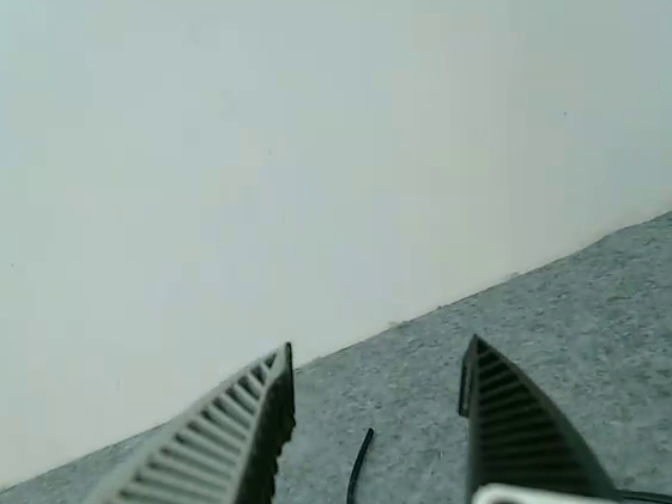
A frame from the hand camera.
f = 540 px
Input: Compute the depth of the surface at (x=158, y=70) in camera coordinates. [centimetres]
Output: 42.2 centimetres
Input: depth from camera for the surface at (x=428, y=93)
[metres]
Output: 0.456 metres
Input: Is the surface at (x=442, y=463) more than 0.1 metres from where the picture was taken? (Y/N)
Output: Y
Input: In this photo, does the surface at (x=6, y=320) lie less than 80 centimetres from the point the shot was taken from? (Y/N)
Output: Y
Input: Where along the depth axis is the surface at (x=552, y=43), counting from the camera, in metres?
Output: 0.459 metres
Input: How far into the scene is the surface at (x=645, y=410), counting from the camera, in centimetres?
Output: 30.3 centimetres
